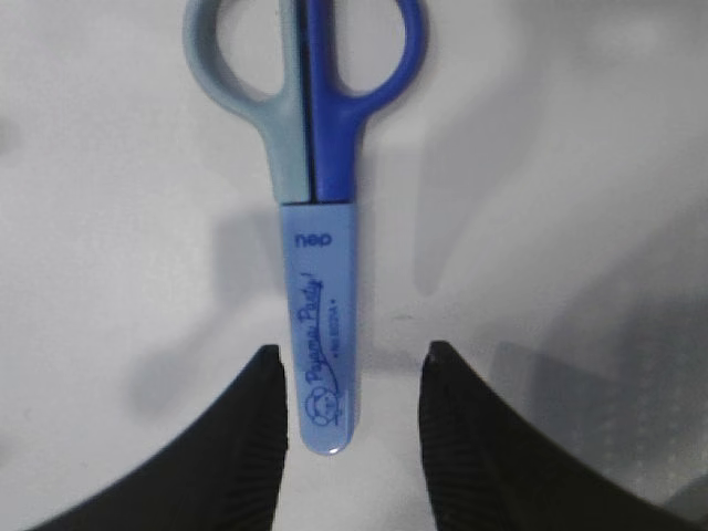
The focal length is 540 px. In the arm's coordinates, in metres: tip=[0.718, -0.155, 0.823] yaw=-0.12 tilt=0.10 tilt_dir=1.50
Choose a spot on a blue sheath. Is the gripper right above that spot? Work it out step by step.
Blue sheath: at (318, 231)
Going straight down, the gripper lands at: (350, 324)
Error right in the image ≈ -0.008 m
Error up in the image ≈ 0.024 m
Image right, in the arm's axes = (cos(yaw), sin(yaw)) = (cos(-0.12), sin(-0.12)) = (0.993, -0.120)
Image up, in the arm's axes = (-sin(yaw), cos(yaw)) = (0.120, 0.993)
Move = error right × image right + error up × image up = -0.008 × (0.993, -0.120) + 0.024 × (0.120, 0.993) = (-0.005, 0.025) m
Target = tip + move = (0.718, -0.155) + (-0.005, 0.025) = (0.713, -0.130) m
Distance to move = √((-0.005)² + 0.025²) = 0.025 m
Lined up (within 0.02 m)? 0.025 ≥ 0.02, so no
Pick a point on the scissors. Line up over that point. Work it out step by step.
Scissors: at (308, 124)
Going straight down, the gripper lands at: (350, 324)
Error right in the image ≈ -0.010 m
Error up in the image ≈ 0.049 m
Image right, in the arm's axes = (cos(yaw), sin(yaw)) = (cos(-0.12), sin(-0.12)) = (0.993, -0.120)
Image up, in the arm's axes = (-sin(yaw), cos(yaw)) = (0.120, 0.993)
Move = error right × image right + error up × image up = -0.010 × (0.993, -0.120) + 0.049 × (0.120, 0.993) = (-0.004, 0.050) m
Target = tip + move = (0.718, -0.155) + (-0.004, 0.050) = (0.714, -0.105) m
Distance to move = √((-0.004)² + 0.050²) = 0.050 m
Lined up before the move (within 0.02 m)? 0.050 ≥ 0.02, so no
